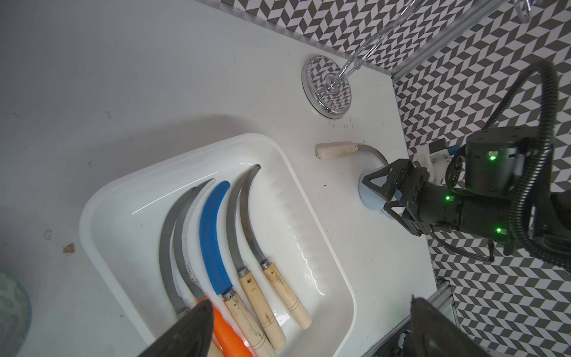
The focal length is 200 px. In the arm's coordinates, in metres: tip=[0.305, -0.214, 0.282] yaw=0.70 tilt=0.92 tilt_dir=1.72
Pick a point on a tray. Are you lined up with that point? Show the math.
Tray: at (308, 234)
Where the gripper would land if it went straight down: (204, 266)
Offset right in the image ≈ 0.172 m
Offset up in the image ≈ 0.047 m
Image right, in the arm's axes = (cos(yaw), sin(yaw)) = (cos(0.70), sin(0.70)) = (0.765, 0.644)
Image up, in the arm's axes = (-sin(yaw), cos(yaw)) = (-0.644, 0.765)
Move = offset right · image right + offset up · image up = 0.172 · (0.765, 0.644) + 0.047 · (-0.644, 0.765) = (0.101, 0.147) m
Goal = tip + move = (0.305, -0.214) + (0.101, 0.147) = (0.406, -0.067) m
Length of the move = √(0.101² + 0.147²) = 0.178 m
Lined up (within 0.02 m)? 0.178 ≥ 0.02, so no
